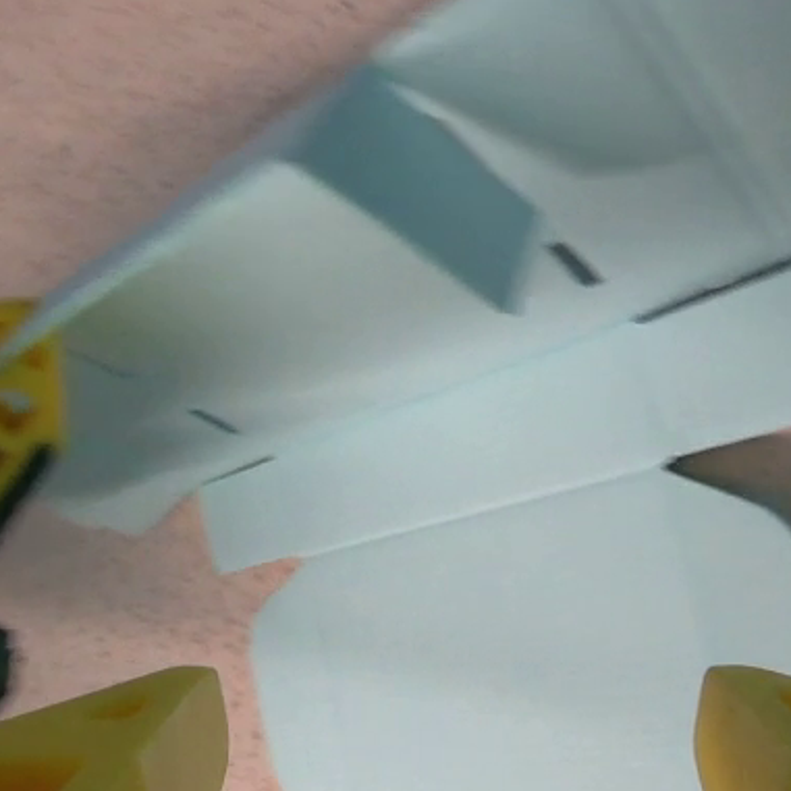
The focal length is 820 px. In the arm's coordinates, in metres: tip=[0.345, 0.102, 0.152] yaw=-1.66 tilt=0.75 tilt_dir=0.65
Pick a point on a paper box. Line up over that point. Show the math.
Paper box: pixel (569, 586)
Where the gripper would land: (746, 565)
Gap right in the image: about -0.049 m
Gap up in the image: about -0.009 m
Image right, in the arm's axes = (cos(yaw), sin(yaw)) = (cos(-1.66), sin(-1.66)) = (-0.089, -0.996)
Image up, in the arm's axes = (-sin(yaw), cos(yaw)) = (0.996, -0.089)
Move = gap right * image right + gap up * image up = -0.049 * (-0.089, -0.996) + (-0.009) * (0.996, -0.089) = (-0.005, 0.050) m
Target = tip + move = (0.345, 0.102) + (-0.005, 0.050) = (0.340, 0.152) m
Length of the move = sqrt((-0.005)^2 + 0.050^2) = 0.050 m
Lined up to begin with (within 0.02 m)? 0.050 >= 0.02, so no
